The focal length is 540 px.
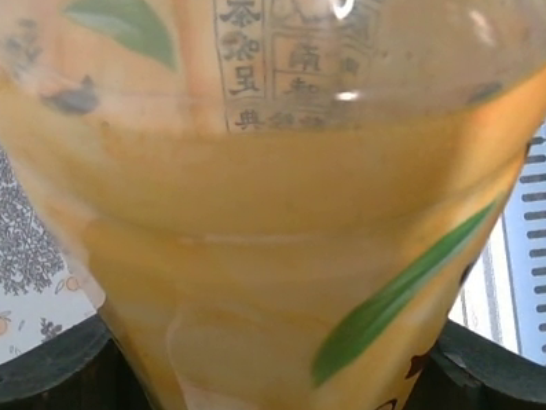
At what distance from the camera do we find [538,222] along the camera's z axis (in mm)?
320

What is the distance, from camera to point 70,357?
3.26 inches

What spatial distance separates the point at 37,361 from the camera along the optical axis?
81mm

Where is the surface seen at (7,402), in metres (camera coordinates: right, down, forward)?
(-0.029, 0.022, 0.059)

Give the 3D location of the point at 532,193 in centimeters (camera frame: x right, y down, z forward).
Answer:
(15.6, -0.7, 32.1)

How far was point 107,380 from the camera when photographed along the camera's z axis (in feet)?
0.286

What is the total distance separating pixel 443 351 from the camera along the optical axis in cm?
9.0

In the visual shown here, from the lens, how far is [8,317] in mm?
327

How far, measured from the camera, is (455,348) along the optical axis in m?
0.093

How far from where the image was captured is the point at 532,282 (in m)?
0.317

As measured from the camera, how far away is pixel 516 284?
31.7 cm
